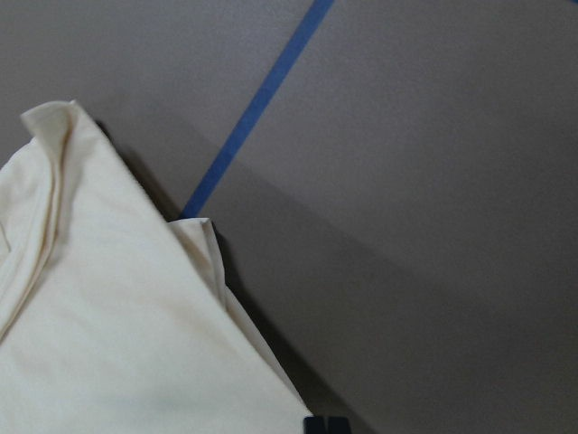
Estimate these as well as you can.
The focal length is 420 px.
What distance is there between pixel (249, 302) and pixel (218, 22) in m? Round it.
0.16 m
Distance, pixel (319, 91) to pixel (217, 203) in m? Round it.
0.08 m
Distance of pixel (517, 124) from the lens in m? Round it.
0.18 m
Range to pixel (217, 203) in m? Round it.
0.24 m
